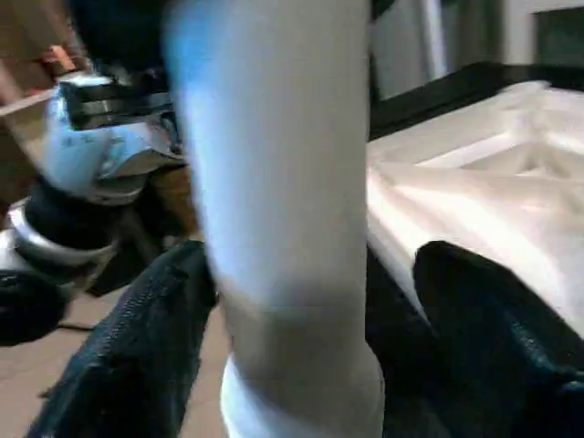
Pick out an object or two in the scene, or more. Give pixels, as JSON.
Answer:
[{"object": "leg", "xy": [283, 182]}]

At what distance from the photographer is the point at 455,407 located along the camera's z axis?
0.811ft

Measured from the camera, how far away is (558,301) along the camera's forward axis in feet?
0.95

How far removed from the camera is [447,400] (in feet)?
0.83
